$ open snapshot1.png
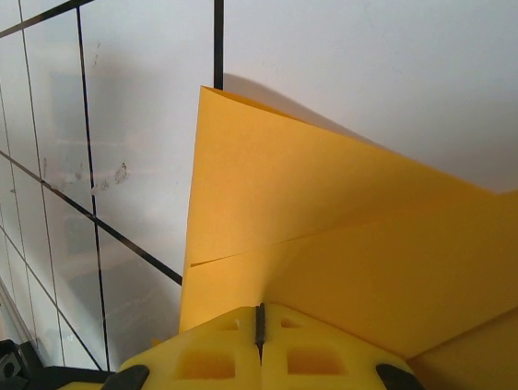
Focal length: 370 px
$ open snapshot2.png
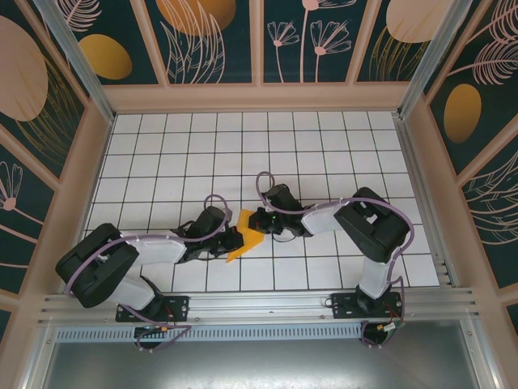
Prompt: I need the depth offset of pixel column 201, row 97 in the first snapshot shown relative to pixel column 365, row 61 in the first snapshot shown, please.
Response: 1.3 inches

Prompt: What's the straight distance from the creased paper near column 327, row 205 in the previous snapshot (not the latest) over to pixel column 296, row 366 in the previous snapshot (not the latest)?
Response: 1.3 inches

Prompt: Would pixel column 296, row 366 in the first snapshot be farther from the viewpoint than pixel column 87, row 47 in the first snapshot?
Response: No

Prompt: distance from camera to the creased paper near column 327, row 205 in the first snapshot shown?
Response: 2.9 inches

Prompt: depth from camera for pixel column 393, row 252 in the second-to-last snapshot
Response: 2.6 inches

